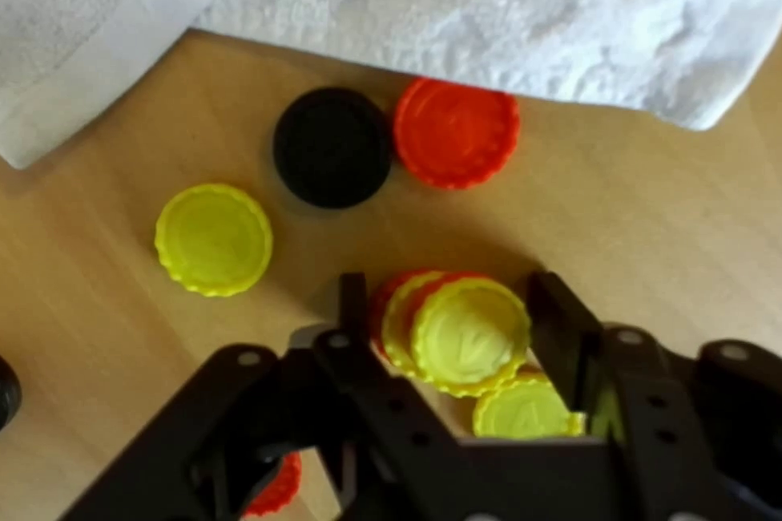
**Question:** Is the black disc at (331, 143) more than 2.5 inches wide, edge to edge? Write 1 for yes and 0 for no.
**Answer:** 0

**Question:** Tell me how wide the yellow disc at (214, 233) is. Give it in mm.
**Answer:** 32 millimeters

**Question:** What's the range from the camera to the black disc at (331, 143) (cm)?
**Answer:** 15.1 centimeters

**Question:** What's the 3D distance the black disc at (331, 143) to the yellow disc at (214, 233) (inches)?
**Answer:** 1.6 inches

